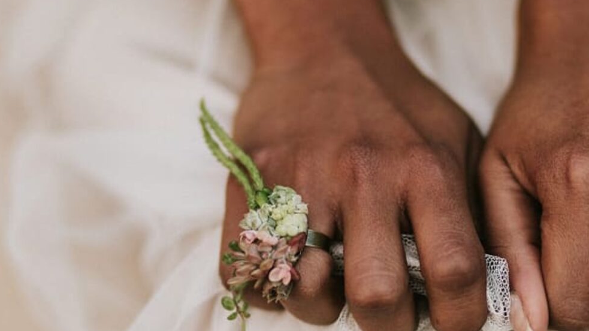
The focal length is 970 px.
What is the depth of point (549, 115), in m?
0.334
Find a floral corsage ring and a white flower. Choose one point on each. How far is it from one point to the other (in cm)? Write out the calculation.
Floral corsage ring: pixel (258, 230), depth ≈ 30.1 cm
White flower: pixel (278, 213), depth ≈ 30.5 cm
Offset across the image ≈ 0.8 cm
Depth offset = 30.5 - 30.1 = 0.4 cm
Total distance = √(offset across the image² + depth offset²) = √(0.8² + 0.4²) = 0.9 cm
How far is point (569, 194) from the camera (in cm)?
31.3
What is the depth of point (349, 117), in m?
0.345
